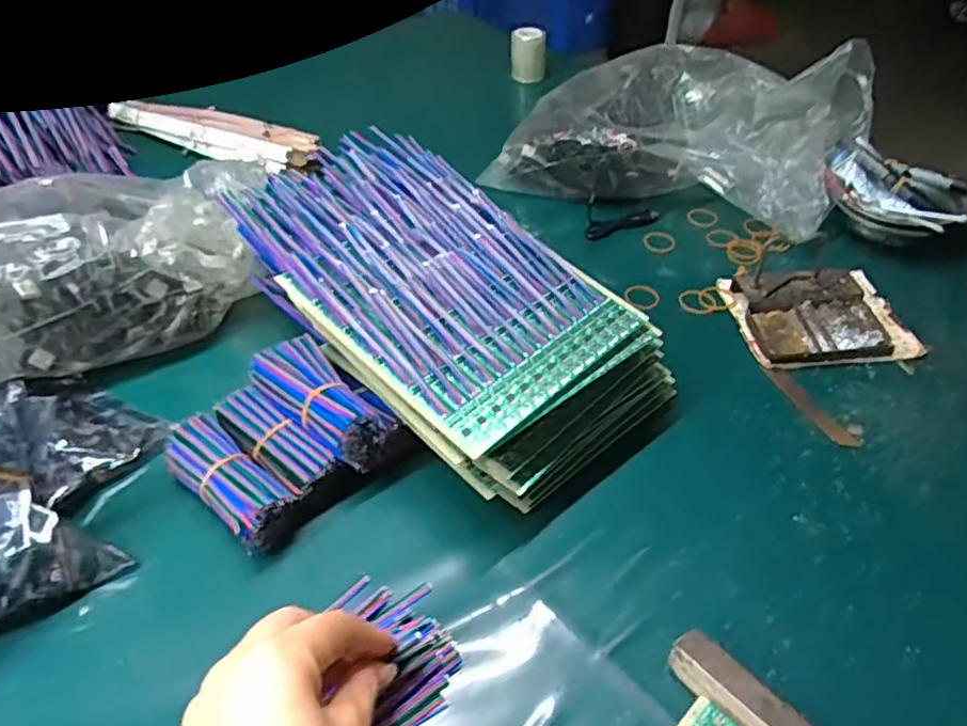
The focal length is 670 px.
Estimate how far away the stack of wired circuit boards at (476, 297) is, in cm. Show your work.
Edge pixels: (277, 174), (590, 464)
Physical size ≈ 31.4 cm
Size in pixels = √((590 - 277)² + (464 - 174)²) = 427 px
Depth = focal length × physical size / size in pixels = 670 × 31.4 / 427 = 49.3 cm
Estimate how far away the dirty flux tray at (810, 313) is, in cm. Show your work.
Edge pixels: (716, 283), (928, 350)
Physical size ≈ 19.8 cm
Size in pixels = √((928 - 716)² + (350 - 283)²) = 222 px
Depth = focal length × physical size / size in pixels = 670 × 19.8 / 222 = 59.8 cm
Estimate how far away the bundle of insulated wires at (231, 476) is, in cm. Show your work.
Edge pixels: (175, 427), (287, 538)
Physical size ≈ 10.0 cm
Size in pixels = √((287 - 175)² + (538 - 427)²) = 158 px
Depth = focal length × physical size / size in pixels = 670 × 10.0 / 158 = 42.4 cm
